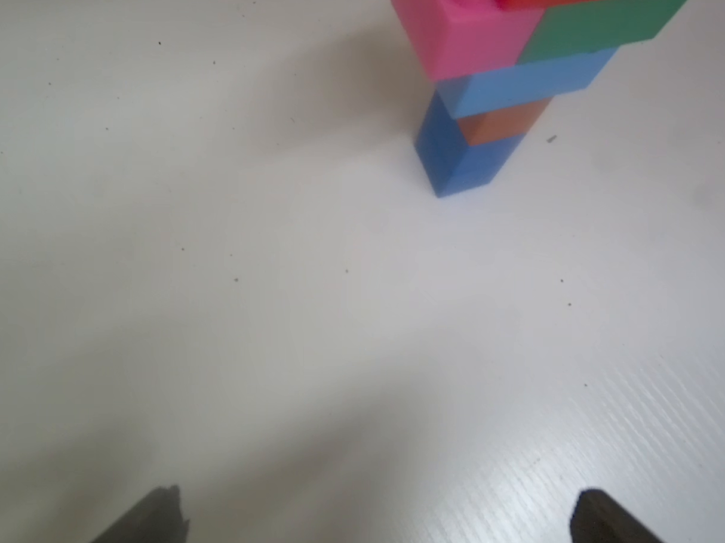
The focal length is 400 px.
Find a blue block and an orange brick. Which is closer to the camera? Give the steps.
Blue block: at (473, 94), depth ≈ 13.1 cm
Orange brick: at (509, 122), depth ≈ 15.7 cm
Comparison: 13.1 < 15.7
Closer: blue block
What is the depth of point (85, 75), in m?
0.178
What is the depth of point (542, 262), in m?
0.192
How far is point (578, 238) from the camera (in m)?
0.200
